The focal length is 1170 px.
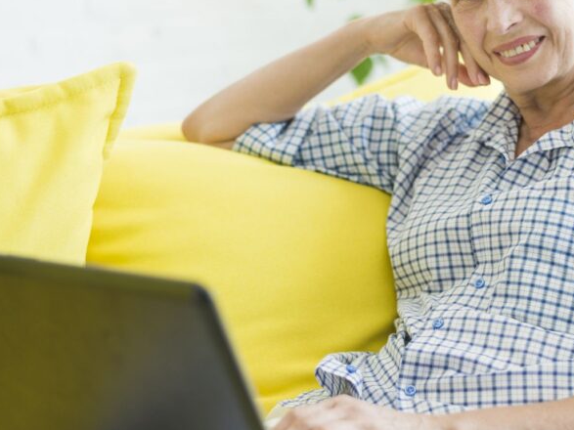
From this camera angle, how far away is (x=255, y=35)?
282 centimetres

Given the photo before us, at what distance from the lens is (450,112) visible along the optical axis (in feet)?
5.59

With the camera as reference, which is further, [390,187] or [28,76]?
[28,76]

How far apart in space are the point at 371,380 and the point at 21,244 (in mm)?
473

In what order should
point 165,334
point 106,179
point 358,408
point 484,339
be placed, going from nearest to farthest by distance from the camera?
point 165,334, point 358,408, point 484,339, point 106,179

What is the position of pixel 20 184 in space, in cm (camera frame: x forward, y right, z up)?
(150, -34, 4)

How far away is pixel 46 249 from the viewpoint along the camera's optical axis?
4.96 ft

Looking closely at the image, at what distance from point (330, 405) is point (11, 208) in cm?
53

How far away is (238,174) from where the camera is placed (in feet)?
5.50

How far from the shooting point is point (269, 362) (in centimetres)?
158

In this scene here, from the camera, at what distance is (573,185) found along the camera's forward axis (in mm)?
1417

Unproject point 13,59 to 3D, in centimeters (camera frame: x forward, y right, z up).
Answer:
(255, -59, 34)

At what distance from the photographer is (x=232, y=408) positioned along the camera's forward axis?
31.4 inches

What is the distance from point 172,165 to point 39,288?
809 millimetres

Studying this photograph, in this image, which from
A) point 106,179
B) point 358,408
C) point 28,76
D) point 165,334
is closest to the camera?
point 165,334

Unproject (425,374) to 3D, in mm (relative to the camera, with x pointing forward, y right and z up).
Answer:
(1428, 170, -196)

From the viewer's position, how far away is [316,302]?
1602mm

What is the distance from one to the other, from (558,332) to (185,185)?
0.57m

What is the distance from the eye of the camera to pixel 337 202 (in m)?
1.67

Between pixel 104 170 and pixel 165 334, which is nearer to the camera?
pixel 165 334

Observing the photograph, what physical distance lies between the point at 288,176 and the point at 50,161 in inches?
13.9

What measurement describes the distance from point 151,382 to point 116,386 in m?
0.04

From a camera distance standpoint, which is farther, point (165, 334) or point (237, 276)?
point (237, 276)
